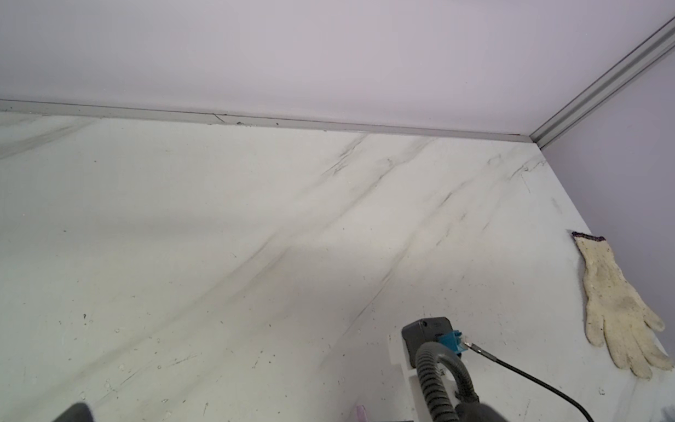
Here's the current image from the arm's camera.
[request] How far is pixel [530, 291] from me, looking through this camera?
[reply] 23 in
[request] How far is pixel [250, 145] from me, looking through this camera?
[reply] 19 in
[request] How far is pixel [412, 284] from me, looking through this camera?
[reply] 19 in
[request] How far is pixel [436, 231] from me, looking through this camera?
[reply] 22 in
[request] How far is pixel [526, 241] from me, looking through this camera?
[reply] 25 in
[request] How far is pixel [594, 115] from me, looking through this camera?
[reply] 31 in
